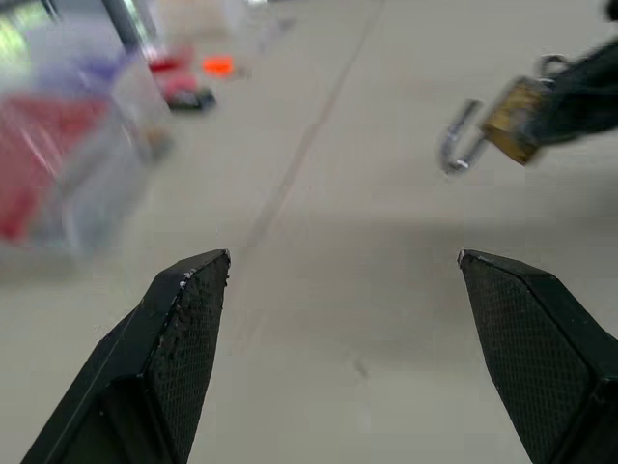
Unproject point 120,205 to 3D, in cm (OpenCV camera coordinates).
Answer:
(-16.1, -2.3, 32.4)

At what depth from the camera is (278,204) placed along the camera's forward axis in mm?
299

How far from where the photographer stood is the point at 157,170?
36.8 centimetres

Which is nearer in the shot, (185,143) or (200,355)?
(200,355)

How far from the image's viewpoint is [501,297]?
0.268ft

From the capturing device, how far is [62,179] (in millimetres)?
268

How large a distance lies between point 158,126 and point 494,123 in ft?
1.05

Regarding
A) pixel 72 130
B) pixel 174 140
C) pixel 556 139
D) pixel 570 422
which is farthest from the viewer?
pixel 174 140

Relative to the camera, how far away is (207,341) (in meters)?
0.08

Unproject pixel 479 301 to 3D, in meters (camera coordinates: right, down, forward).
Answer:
(0.042, 0.017, 0.093)

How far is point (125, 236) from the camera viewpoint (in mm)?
302

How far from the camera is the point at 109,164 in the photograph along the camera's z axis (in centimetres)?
31.0

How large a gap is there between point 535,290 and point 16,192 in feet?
1.06

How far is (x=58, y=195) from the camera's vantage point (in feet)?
0.88

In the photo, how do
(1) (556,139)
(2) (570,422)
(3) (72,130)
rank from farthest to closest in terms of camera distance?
1. (3) (72,130)
2. (1) (556,139)
3. (2) (570,422)

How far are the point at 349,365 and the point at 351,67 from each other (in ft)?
1.24

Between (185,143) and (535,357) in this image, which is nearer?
(535,357)

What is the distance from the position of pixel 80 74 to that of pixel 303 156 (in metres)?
0.21

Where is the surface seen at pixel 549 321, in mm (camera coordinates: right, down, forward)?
(42, 15, 66)

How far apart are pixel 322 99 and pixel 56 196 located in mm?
268

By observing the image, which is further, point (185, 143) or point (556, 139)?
point (185, 143)

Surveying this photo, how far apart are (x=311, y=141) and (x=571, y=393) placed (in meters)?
0.32

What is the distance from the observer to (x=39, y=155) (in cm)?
27.9
